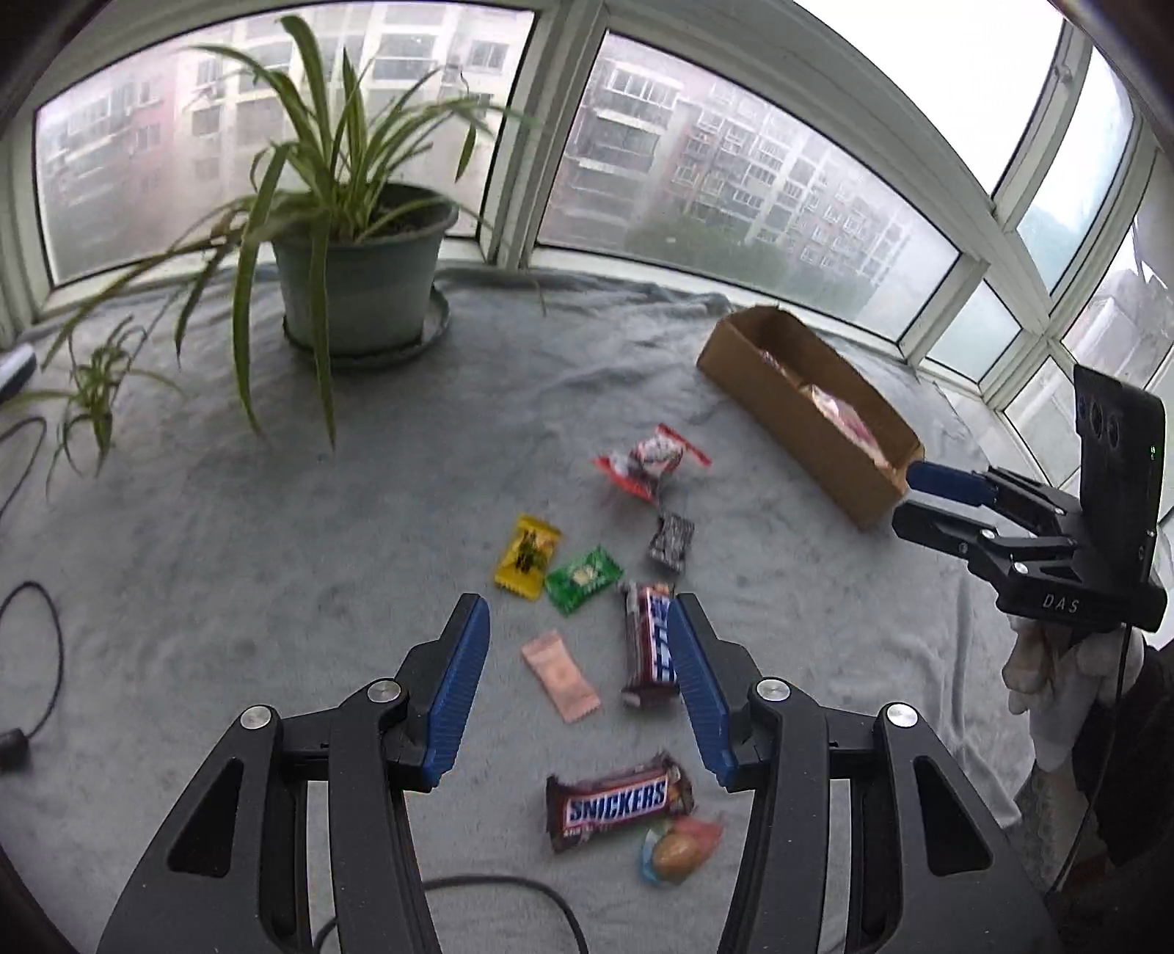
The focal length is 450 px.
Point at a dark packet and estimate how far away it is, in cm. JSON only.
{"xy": [672, 541], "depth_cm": 29.1}
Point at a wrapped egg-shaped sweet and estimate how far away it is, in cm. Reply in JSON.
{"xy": [679, 852], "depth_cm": 16.9}
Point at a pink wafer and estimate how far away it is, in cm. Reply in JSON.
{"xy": [562, 677], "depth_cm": 22.2}
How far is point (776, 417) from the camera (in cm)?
40.2
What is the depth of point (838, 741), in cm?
6.1
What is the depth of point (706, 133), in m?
0.394
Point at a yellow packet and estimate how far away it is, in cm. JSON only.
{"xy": [527, 556], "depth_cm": 25.5}
